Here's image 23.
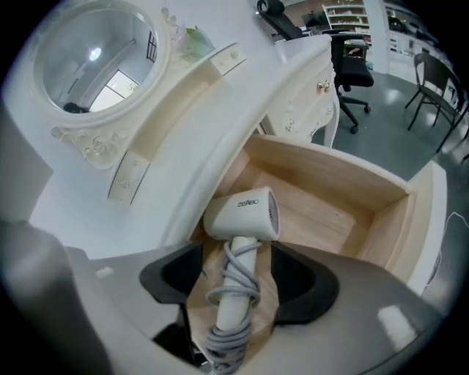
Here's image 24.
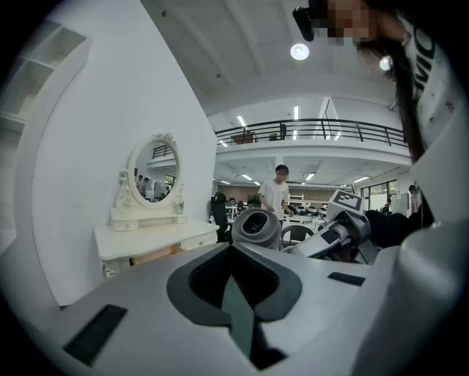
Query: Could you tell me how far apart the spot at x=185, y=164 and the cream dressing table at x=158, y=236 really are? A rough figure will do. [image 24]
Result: 798 mm
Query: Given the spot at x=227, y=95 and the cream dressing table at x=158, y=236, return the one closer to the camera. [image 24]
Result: the cream dressing table at x=158, y=236
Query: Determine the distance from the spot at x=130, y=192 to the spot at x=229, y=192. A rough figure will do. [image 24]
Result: 5685 mm
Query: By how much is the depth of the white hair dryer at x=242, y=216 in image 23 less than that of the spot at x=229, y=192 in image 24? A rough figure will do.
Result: 6177 mm
